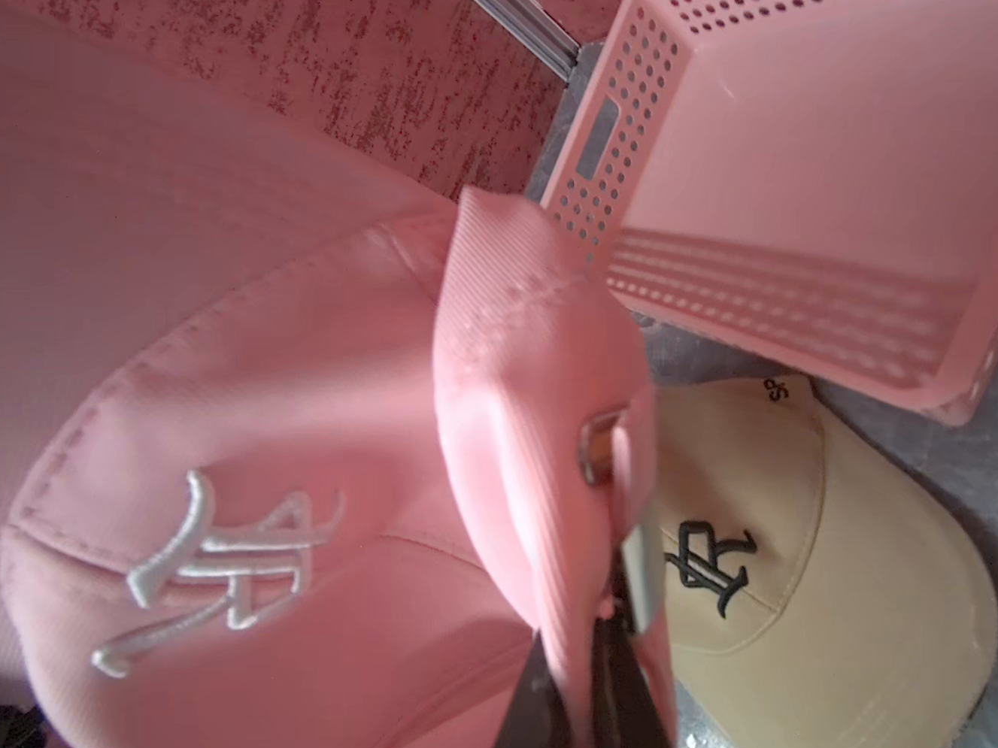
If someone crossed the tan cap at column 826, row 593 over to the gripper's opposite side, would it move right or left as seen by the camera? left
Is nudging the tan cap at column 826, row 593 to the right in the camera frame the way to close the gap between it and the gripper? no
